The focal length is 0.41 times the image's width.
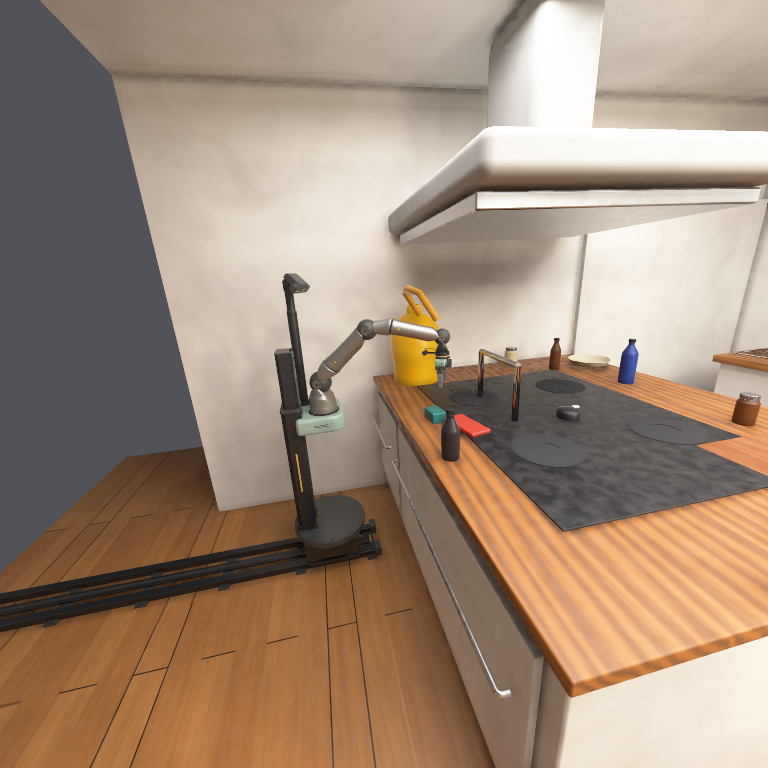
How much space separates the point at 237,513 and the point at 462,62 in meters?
3.127

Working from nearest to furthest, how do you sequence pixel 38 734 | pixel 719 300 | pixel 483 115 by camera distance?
pixel 38 734 → pixel 483 115 → pixel 719 300

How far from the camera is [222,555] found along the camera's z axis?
6.634ft

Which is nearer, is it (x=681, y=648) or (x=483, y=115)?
(x=681, y=648)

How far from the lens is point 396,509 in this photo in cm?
239.1

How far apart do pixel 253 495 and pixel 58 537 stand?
1.317 metres

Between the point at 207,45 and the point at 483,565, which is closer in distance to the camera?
the point at 483,565

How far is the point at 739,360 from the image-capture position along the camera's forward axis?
7.506ft

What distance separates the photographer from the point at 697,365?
2945 mm

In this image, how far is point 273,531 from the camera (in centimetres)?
225.1

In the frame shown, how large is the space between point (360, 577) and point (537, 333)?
83.19 inches

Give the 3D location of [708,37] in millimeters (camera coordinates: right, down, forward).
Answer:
(1649, -1761, 1696)

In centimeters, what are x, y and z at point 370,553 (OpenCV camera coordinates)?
(-8.1, 101.3, 199.5)

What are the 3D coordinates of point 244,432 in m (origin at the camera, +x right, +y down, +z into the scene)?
(-0.985, 0.342, 2.356)

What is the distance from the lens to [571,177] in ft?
3.489

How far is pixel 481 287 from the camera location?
2.402m

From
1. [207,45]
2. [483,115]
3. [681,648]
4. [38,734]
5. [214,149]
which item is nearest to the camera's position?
[681,648]

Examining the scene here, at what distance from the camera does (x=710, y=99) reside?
234.7cm

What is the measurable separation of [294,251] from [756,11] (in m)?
2.505

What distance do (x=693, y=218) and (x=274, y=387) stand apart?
3363mm

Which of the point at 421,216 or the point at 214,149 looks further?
the point at 214,149

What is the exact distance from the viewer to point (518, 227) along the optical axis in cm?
164.0

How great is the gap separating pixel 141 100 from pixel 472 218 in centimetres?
187.7
